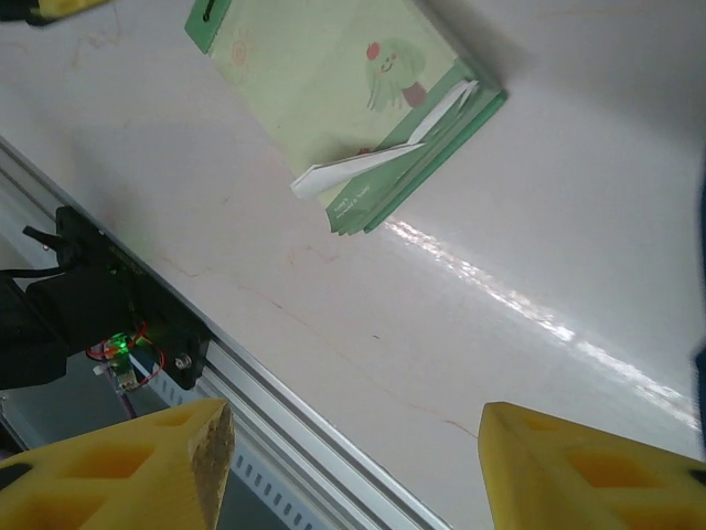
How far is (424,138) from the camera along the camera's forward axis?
170 millimetres

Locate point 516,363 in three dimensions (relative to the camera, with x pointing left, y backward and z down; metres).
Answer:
(-0.077, -0.200, 0.046)

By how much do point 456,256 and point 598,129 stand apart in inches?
2.98

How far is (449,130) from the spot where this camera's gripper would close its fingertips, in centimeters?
12.1

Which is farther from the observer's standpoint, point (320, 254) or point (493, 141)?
point (320, 254)

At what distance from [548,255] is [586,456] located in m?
0.12

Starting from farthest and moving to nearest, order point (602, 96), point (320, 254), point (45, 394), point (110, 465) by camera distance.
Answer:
point (45, 394)
point (320, 254)
point (602, 96)
point (110, 465)

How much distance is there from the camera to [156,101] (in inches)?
11.13

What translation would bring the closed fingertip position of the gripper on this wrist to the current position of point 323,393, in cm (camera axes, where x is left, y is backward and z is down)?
(1.9, -18.7, 5.0)

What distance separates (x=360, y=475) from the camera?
0.936 ft

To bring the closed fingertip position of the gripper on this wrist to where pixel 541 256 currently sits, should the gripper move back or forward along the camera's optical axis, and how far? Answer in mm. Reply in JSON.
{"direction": "forward", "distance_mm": 85}

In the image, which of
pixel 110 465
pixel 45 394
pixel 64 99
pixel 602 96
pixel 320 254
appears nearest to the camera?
pixel 110 465

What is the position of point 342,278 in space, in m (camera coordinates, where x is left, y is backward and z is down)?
(0.005, -0.242, 0.008)

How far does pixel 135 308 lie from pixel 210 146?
0.537ft

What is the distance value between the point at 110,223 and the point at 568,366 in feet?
1.16

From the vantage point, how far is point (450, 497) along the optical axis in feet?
0.81

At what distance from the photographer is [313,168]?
0.19 meters

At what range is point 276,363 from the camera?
29.8cm

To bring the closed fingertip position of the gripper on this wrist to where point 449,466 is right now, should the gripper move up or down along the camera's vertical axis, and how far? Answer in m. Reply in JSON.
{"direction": "down", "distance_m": 0.079}

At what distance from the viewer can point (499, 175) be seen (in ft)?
0.59

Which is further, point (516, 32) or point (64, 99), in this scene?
point (64, 99)

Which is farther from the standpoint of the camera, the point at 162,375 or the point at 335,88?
the point at 162,375

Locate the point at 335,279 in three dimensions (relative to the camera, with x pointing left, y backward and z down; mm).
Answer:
(8, -245, 8)

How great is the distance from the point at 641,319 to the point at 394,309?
10.9 cm

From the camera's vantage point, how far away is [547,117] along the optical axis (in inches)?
6.41

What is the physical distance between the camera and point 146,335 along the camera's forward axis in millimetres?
368

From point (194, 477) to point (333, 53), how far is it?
0.17 meters
